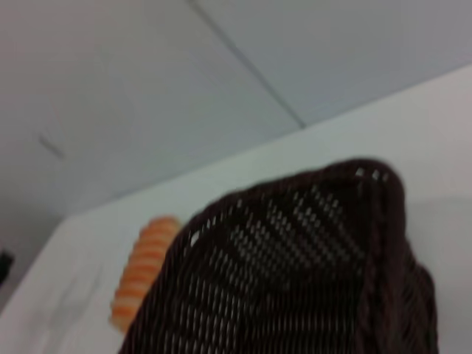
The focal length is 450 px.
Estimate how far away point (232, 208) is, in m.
0.369
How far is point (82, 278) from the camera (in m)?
0.672
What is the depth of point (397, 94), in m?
0.450
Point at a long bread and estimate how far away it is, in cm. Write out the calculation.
Pixel: (144, 266)
Endpoints: (113, 324), (167, 215)
Apparent size = sqrt((167 - 113)^2 + (324 - 215)^2) = 122 px
Physical size: about 14.0 cm
Distance from the camera = focal length * physical size / apparent size = 450 * 14.0 / 122 = 51.6 cm
